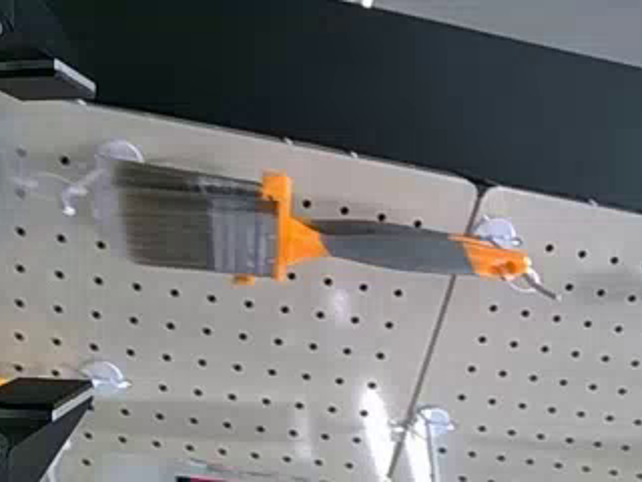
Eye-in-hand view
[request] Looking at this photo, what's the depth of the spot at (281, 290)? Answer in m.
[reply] The depth is 0.342 m.
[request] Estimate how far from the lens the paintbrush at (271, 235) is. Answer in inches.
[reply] The depth is 8.9 in.
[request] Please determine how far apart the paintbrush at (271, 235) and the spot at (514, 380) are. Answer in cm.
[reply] Best guess: 28.5 cm.
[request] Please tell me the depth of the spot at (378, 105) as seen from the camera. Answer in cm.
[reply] Estimated at 34.1 cm.
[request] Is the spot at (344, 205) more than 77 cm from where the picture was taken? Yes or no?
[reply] No.
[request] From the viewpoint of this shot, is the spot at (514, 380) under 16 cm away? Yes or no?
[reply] No.
